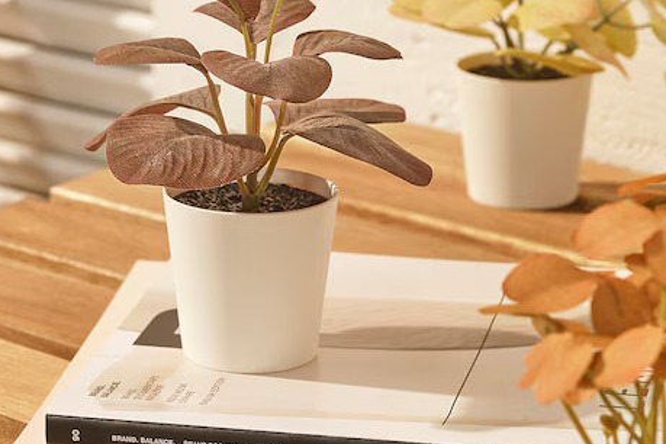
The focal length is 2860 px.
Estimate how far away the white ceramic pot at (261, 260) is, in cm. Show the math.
Opposite edges: (276, 172), (275, 373)
Actual size ≈ 7.0 cm
Size in pixels = √((276 − 275)² + (373 − 172)²) = 201 px
Depth = focal length × actual size ÷ size in pixels = 2860 × 7.0 ÷ 201 = 99.6 cm
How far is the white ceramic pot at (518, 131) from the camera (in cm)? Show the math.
Opposite edges: (496, 53), (496, 208)
Actual size ≈ 6.5 cm
Size in pixels = 208 − 53 = 155 px
Depth = focal length × actual size ÷ size in pixels = 2860 × 6.5 ÷ 155 = 119.9 cm
